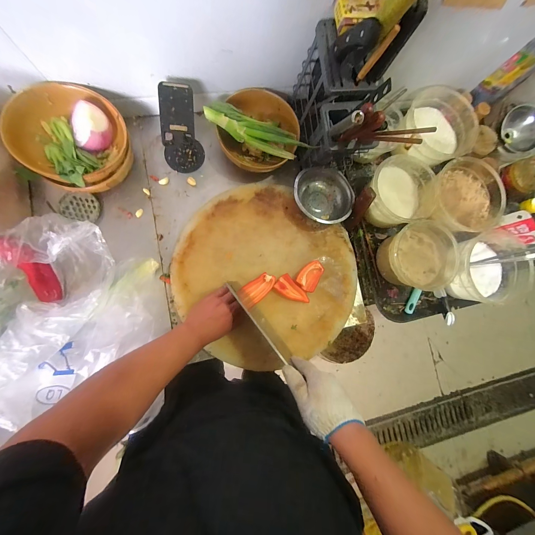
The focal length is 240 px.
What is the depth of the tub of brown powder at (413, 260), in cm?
57.8
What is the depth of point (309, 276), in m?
0.545
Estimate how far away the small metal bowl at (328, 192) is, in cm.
56.4
